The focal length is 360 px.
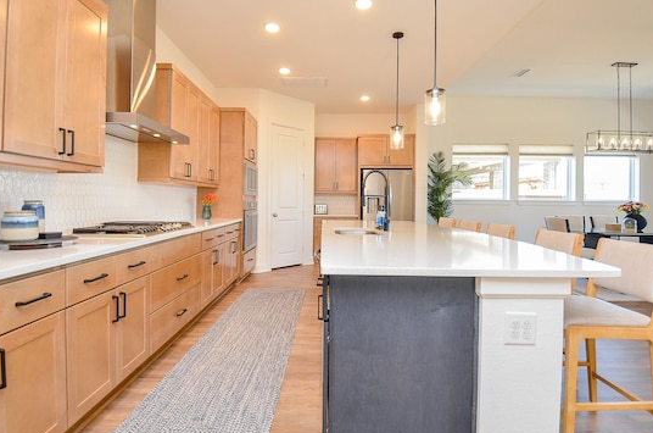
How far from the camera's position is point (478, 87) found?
656 cm

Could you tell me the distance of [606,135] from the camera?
17.8 ft

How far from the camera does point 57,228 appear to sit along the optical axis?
2.23 metres

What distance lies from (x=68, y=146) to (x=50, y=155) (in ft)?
0.45

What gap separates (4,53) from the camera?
1.42m

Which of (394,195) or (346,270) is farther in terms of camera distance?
(394,195)

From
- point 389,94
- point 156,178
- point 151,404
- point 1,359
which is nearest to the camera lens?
point 1,359

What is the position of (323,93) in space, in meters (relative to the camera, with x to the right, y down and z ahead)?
(-0.05, -2.03, 5.87)

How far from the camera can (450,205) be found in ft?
23.8

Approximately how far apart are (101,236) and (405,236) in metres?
1.93

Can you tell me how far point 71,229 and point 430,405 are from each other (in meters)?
2.37

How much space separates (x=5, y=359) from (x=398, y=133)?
138 inches

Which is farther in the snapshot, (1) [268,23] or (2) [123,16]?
(1) [268,23]

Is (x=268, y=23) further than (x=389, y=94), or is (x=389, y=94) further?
(x=389, y=94)

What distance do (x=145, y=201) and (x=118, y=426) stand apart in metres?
2.18

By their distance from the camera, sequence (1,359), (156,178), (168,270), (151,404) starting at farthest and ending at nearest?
(156,178), (168,270), (151,404), (1,359)

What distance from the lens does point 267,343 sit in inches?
108

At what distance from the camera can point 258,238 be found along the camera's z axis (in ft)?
18.3

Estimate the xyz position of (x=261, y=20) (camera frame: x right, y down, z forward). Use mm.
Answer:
(-650, -1956, 3516)

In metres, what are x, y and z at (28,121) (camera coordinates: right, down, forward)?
(-1.34, -0.43, 1.57)

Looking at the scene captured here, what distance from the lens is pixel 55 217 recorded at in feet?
7.21

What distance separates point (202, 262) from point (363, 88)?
3.82 m

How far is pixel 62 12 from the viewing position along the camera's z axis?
178 centimetres
